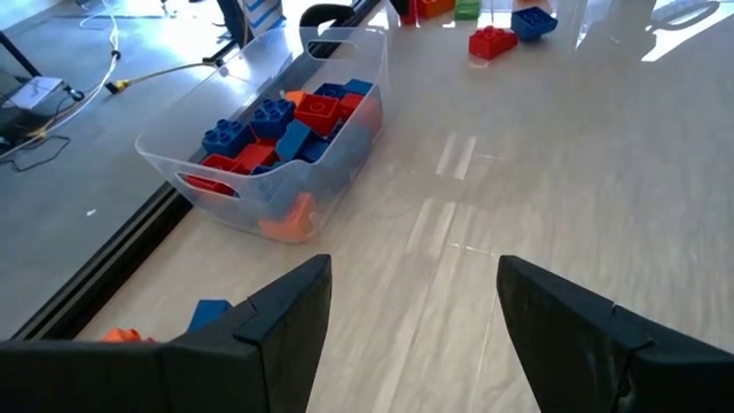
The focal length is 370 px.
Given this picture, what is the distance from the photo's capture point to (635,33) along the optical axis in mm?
403

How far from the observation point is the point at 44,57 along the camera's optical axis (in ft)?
10.176

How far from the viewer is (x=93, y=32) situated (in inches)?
131.03

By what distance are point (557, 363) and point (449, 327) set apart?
157 mm

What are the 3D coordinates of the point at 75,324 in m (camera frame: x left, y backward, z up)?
(0.215, -0.267, -0.083)

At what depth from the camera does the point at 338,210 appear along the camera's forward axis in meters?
0.307

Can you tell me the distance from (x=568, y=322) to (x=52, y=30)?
4971 mm

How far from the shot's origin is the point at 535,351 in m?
0.084

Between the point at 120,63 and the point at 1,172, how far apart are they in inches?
46.02

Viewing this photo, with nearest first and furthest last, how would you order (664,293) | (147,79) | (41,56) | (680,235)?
(664,293), (680,235), (147,79), (41,56)

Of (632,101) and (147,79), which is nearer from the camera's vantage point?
(632,101)

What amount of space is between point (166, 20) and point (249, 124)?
3.740 meters

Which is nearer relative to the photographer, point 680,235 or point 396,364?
point 396,364

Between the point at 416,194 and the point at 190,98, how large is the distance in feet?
0.683

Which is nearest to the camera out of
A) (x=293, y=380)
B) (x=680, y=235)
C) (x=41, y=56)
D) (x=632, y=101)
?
(x=293, y=380)

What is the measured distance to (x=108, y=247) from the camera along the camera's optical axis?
291mm

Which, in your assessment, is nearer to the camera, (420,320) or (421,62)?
(420,320)

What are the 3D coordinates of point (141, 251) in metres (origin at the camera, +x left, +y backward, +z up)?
(0.188, -0.303, -0.034)

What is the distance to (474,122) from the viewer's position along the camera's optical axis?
1.156ft

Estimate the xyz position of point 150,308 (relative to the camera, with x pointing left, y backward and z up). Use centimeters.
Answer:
(16.3, -27.3, -7.2)

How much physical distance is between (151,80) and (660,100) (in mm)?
2901

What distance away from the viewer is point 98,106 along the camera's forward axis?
7.845 ft

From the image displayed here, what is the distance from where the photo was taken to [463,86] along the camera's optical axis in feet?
1.288
